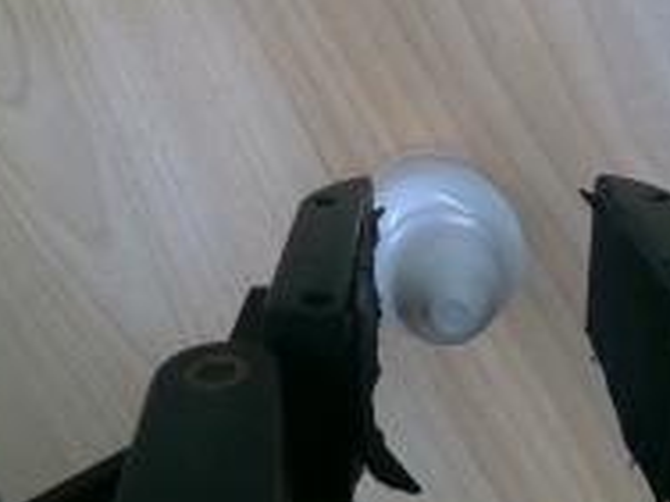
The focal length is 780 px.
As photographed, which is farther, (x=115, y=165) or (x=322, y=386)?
(x=115, y=165)

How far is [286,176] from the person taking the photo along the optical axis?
0.18 m

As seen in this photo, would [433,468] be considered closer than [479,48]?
No

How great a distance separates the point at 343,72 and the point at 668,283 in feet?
0.39

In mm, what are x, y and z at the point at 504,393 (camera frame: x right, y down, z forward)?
(42, 35, 192)

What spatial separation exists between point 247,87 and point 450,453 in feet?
0.34

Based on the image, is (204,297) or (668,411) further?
(204,297)

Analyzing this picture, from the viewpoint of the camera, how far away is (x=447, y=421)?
0.20m

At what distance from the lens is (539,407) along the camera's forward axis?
0.19 metres

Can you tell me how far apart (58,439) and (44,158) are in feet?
0.23

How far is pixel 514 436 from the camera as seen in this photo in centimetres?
19.5

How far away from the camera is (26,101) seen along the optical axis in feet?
0.60

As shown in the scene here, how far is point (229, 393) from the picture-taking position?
2.70 inches

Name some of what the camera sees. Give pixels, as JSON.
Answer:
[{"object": "small white bottle", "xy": [443, 247]}]

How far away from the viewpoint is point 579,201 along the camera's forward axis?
180mm

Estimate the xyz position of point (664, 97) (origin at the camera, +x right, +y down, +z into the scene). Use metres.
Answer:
(0.077, -0.036, 0.173)

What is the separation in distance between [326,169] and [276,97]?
0.02 m

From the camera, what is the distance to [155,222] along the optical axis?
0.19 meters
